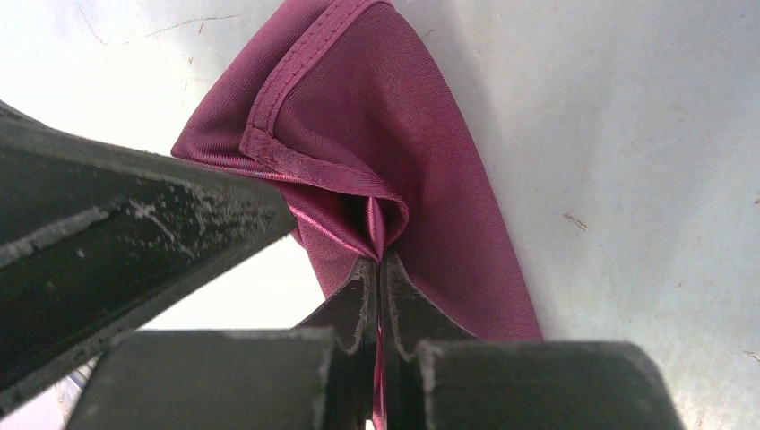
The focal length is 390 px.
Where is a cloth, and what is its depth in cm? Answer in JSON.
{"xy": [328, 118], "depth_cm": 13.0}
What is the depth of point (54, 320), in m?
0.075
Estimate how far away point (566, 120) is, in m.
0.111
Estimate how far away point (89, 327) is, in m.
0.077
